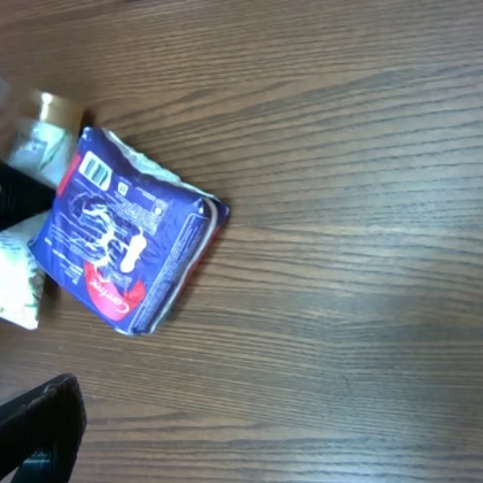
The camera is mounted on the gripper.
- Which direction, right or left, in the camera's frame, would you tell someone to slide the gripper so it sits level with the barcode side to side?
- Left.
- Which half of the picture (left or right) would you mask so that the barcode stays visible?
- Right.
